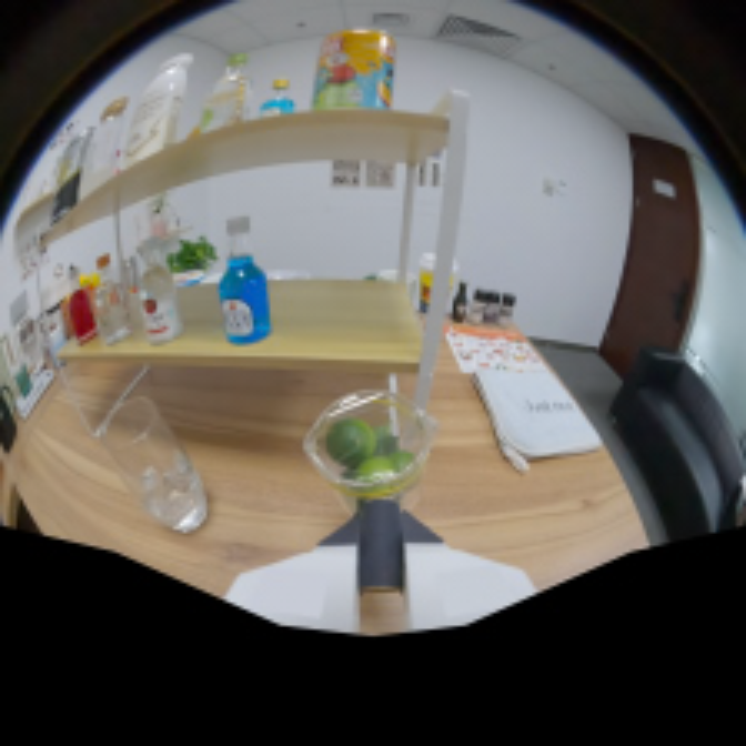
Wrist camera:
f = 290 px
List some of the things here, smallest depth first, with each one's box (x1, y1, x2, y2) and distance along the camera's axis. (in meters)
- clear drinking glass: [103, 396, 206, 533]; 0.164 m
- clear glass bottle: [140, 236, 183, 346]; 0.188 m
- clear glass bottle: [220, 216, 270, 343]; 0.191 m
- white cloth bag: [473, 370, 603, 470]; 0.374 m

